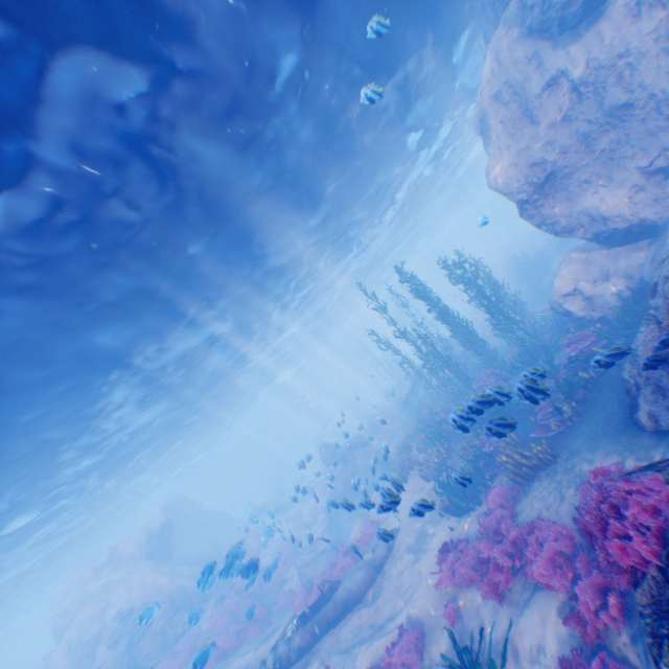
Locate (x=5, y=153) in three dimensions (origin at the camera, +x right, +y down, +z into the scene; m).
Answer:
(-5.80, -3.20, 5.90)

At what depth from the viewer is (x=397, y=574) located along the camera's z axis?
437 inches

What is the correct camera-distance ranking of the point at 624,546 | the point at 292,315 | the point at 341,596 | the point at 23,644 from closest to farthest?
1. the point at 624,546
2. the point at 341,596
3. the point at 292,315
4. the point at 23,644

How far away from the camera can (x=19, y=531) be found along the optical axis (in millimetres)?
19703

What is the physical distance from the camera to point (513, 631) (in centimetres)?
639

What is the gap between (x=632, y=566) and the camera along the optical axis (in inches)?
156

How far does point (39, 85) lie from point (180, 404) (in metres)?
21.5

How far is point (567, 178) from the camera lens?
36.1 feet

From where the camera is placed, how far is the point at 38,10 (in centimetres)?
493

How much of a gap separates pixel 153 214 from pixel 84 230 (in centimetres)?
177

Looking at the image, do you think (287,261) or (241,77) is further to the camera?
(287,261)

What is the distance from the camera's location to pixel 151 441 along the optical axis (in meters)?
25.7

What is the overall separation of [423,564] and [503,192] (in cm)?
1277

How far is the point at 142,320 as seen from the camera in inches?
504

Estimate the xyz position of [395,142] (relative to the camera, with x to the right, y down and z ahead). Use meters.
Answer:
(3.21, -10.08, 17.58)

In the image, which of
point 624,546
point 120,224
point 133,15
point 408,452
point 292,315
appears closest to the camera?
point 624,546

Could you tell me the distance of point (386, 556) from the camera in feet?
41.0

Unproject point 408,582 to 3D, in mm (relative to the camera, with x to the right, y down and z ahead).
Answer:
(2281, 7683, 10352)

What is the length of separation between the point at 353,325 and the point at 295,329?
39.5 meters

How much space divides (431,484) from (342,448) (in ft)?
42.3

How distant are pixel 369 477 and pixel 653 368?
935 inches

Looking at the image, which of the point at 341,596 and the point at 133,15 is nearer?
the point at 133,15

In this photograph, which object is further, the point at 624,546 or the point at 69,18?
the point at 69,18
